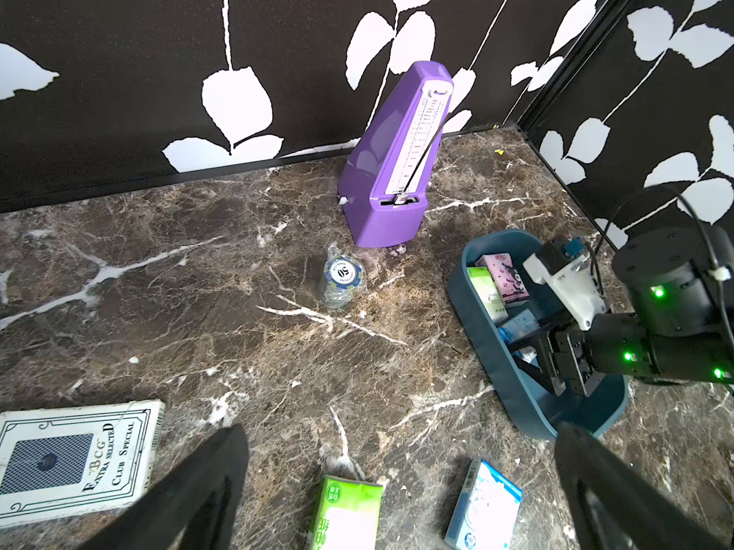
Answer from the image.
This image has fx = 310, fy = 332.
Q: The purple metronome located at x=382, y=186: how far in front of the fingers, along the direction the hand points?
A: 29.6 cm
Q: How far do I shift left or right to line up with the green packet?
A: Left by 4.9 cm
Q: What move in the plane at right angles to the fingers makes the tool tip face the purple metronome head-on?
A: Left by 2.8 cm, up by 0.4 cm
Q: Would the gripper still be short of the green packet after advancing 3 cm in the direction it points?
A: Yes
